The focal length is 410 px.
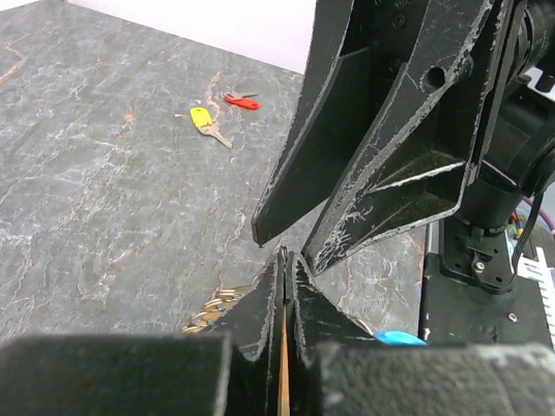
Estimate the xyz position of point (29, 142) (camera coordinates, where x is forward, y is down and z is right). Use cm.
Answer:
(42.7, -6.8, -25.7)

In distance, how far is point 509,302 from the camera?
364 mm

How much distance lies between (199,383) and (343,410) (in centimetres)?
1.1

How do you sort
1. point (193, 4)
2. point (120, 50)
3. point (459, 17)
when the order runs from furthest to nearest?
point (193, 4), point (120, 50), point (459, 17)

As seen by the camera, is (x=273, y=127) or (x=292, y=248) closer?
(x=292, y=248)

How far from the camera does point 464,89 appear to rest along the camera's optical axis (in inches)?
6.05

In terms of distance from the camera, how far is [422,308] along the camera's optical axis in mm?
350

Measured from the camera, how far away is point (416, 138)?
16.3cm

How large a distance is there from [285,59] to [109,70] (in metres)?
0.287

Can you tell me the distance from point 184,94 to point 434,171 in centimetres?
45.4

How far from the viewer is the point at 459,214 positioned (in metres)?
0.423

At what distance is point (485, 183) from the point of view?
38.8 cm

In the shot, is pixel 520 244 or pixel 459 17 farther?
pixel 520 244

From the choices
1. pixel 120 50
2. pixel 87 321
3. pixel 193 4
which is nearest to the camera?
pixel 87 321

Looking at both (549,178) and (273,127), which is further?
(273,127)

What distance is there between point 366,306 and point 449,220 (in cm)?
15.4

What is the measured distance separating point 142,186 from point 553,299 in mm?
416

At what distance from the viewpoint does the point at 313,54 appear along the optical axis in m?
0.171

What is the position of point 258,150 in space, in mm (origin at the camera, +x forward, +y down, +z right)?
(485, -68, -22)

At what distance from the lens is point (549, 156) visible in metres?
0.334

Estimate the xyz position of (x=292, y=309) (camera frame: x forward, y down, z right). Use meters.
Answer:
(0.097, 0.024, 0.004)

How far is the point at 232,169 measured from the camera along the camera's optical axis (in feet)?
1.480

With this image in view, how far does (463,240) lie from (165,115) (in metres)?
0.374
